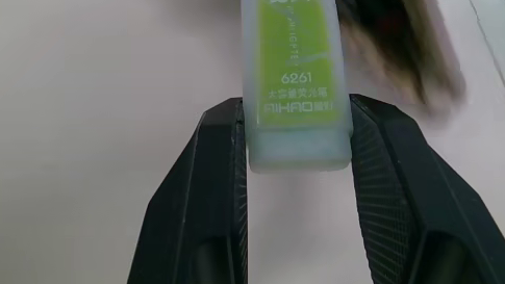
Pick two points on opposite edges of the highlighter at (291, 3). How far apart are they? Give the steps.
Actual span ≈ 2.2 cm
Edges: (242, 7), (334, 1)
Span in pixels = sqrt((334 - 242)^2 + (7 - 1)^2) = 92 px
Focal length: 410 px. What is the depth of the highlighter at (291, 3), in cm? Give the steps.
Distance = focal length * actual span / span in pixels = 410 * 2.2 / 92 = 9.8 cm
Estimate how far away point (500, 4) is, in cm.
31.6
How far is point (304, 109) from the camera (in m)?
0.088
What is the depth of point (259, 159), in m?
0.087
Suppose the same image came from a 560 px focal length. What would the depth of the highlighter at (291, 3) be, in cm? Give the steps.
Distance = focal length * actual span / span in pixels = 560 * 2.2 / 92 = 13.4 cm
